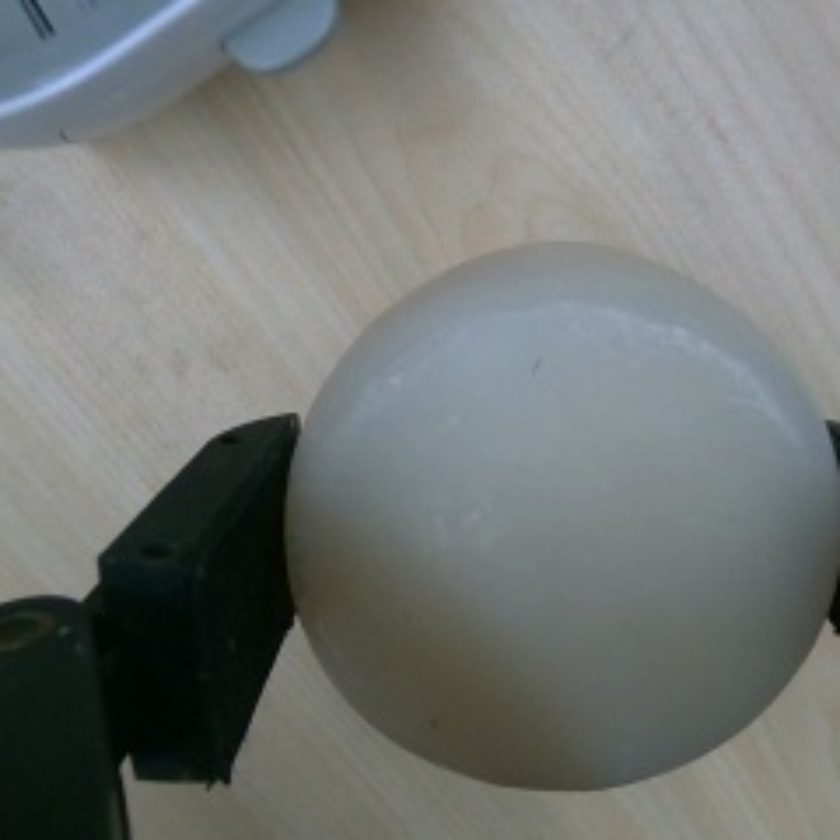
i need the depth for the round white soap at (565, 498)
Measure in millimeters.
78 mm
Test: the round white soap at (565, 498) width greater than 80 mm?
no
